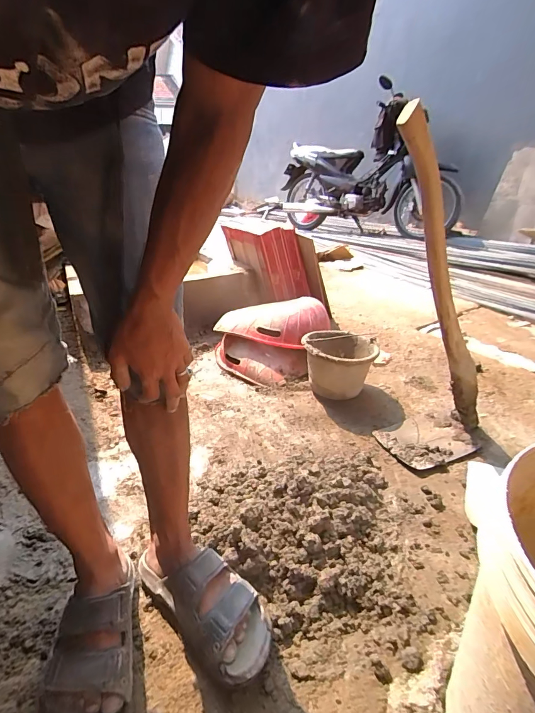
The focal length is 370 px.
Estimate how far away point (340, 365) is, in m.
1.077
